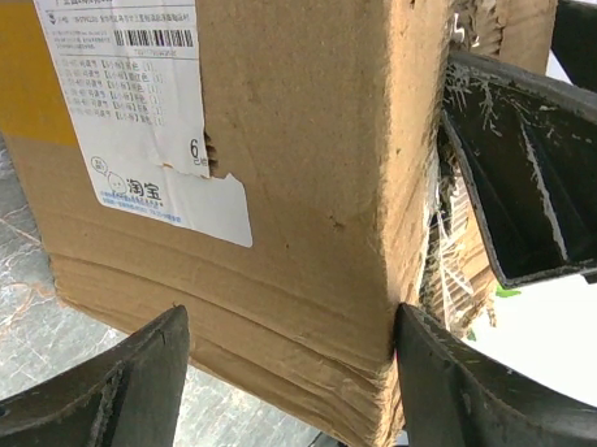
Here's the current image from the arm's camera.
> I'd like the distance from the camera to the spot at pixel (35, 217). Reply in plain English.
About 22.3 centimeters from the camera.
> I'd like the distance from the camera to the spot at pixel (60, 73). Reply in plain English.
About 16.0 centimeters from the camera.
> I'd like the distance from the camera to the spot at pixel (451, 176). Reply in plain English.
About 18.1 centimeters from the camera.
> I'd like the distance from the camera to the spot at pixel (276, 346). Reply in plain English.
About 16.3 centimeters from the camera.
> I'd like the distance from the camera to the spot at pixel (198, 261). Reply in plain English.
About 16.6 centimeters from the camera.
